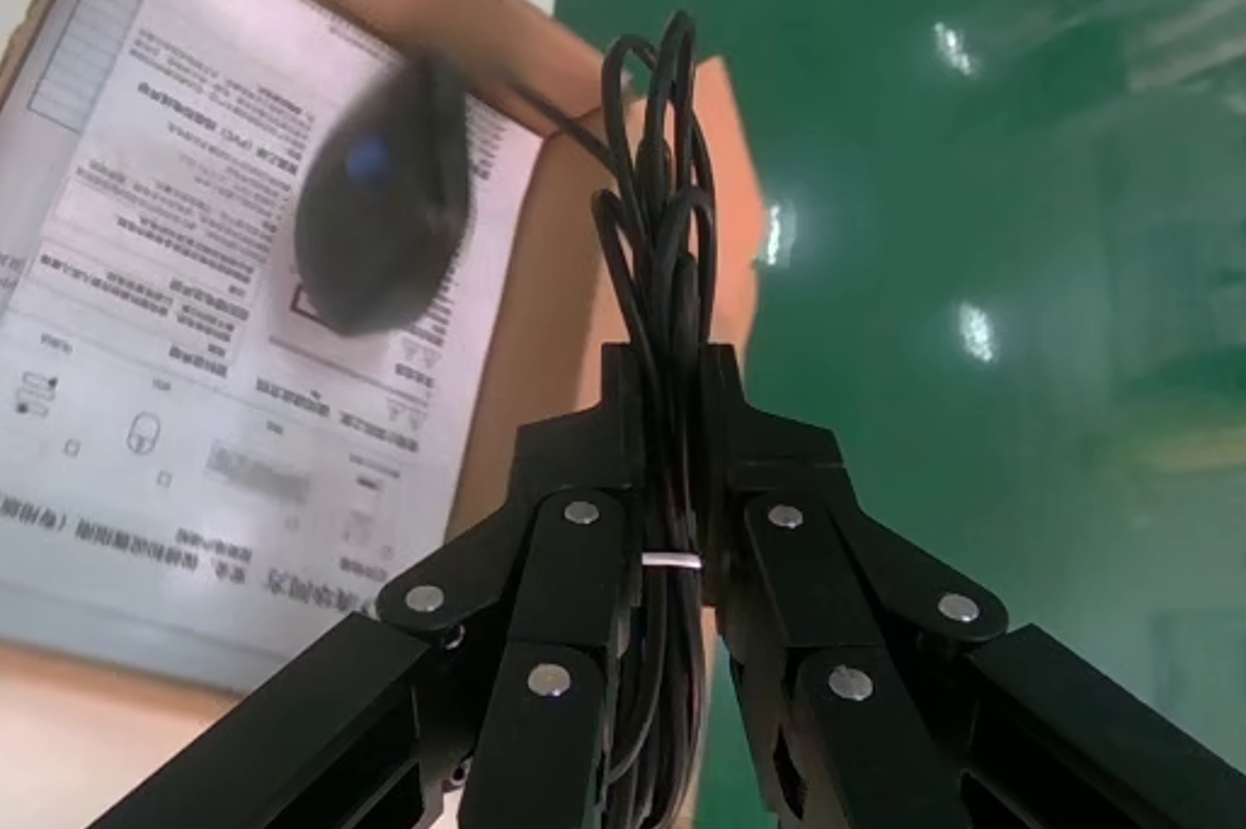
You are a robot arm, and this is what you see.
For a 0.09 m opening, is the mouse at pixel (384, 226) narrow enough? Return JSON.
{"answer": true}

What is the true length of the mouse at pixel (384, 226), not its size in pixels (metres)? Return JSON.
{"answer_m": 0.084}

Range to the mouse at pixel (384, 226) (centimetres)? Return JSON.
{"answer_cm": 31.9}

